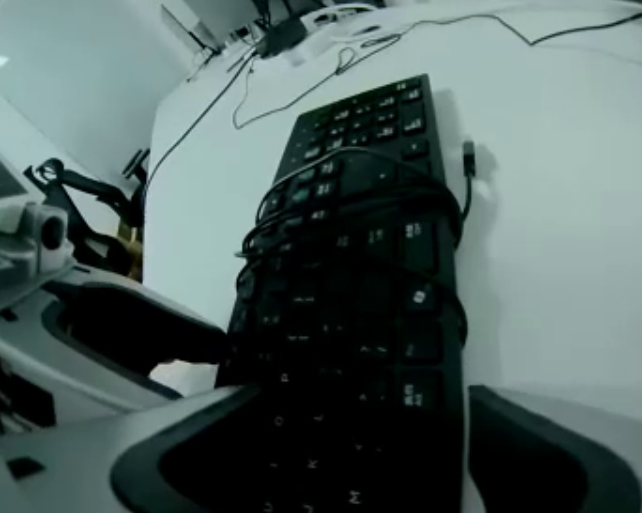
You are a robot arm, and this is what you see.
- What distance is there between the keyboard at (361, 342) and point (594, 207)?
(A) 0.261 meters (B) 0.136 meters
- B
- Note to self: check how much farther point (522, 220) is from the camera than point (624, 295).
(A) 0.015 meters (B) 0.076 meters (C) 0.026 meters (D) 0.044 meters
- D
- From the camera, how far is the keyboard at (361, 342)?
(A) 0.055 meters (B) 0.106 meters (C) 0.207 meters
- B
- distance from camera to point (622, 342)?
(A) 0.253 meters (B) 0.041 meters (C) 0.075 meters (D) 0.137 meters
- C
